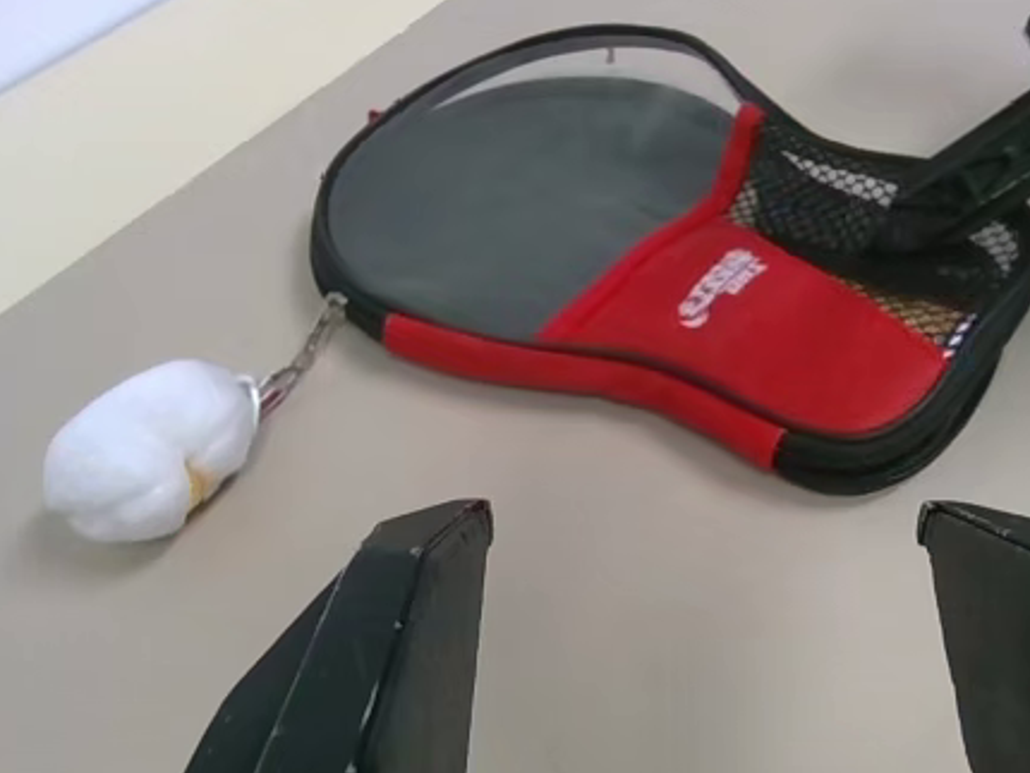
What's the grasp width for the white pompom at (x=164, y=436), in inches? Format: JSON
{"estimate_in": 1.5}
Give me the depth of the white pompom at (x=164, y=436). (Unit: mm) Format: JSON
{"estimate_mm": 244}
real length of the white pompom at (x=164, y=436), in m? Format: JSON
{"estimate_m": 0.057}
